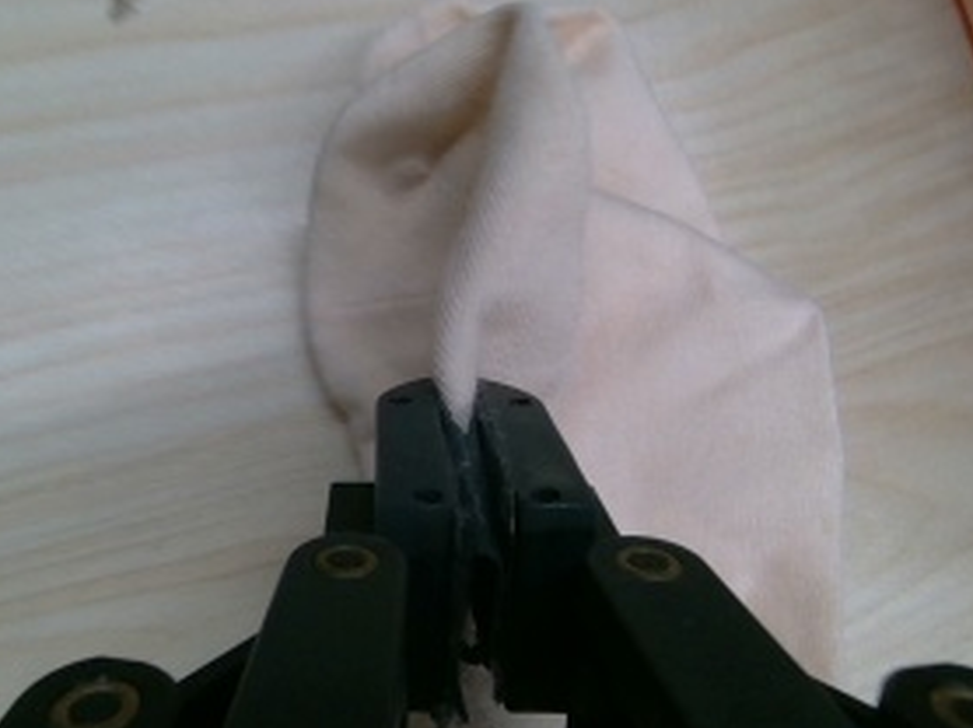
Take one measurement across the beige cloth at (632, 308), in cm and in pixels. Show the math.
Actual size ≈ 10.7 cm
Opposite edges: (319, 166), (832, 399)
Size in pixels = √((832 - 319)² + (399 - 166)²) = 563 px
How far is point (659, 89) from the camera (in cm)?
16.6
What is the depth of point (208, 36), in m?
0.151
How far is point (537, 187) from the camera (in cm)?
11.6
